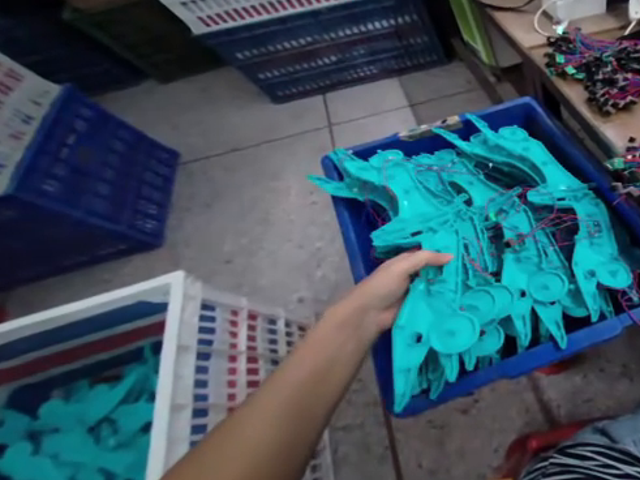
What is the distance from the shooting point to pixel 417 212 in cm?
47.4

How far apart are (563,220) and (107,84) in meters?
2.436

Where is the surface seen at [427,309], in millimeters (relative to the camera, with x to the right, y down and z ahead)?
(88, 86, 395)

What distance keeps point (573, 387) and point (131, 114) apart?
233.4 centimetres

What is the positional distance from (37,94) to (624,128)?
1741mm

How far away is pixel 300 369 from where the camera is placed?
1.231 ft

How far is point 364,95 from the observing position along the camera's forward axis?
1.772 m

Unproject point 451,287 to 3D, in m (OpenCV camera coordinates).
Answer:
(0.109, 0.062, 0.391)

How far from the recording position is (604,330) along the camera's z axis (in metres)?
0.353

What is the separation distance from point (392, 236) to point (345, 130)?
1.367 m

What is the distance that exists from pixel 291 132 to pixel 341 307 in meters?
1.578

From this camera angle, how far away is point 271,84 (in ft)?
6.362

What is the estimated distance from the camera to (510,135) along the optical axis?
561mm

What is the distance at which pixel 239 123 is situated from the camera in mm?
2119

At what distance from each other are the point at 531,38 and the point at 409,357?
2.002ft

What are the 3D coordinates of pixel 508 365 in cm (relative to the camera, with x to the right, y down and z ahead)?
(16.9, 16.9, 40.1)

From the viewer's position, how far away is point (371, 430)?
1.090 metres

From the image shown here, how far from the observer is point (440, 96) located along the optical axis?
1571 mm
